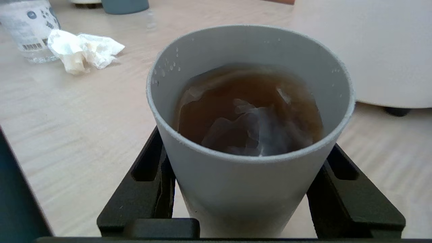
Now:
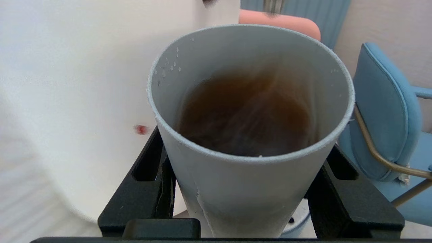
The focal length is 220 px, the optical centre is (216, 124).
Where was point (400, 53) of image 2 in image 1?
out of view
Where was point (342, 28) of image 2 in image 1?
out of view
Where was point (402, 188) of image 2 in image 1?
out of view
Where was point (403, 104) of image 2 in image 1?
out of view
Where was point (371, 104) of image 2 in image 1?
out of view
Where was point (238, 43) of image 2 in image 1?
moved
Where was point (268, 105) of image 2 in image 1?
moved
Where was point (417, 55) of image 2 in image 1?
out of view
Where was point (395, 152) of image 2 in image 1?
out of view
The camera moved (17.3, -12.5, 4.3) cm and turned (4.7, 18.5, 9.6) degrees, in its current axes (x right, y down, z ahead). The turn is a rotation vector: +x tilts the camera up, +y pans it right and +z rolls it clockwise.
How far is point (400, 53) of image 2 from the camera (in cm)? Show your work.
Same point in image 1: out of view, so can't triangulate
Depth ≈ 104.3 cm
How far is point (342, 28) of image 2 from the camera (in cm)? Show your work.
Same point in image 1: out of view, so can't triangulate
Depth ≈ 106.8 cm
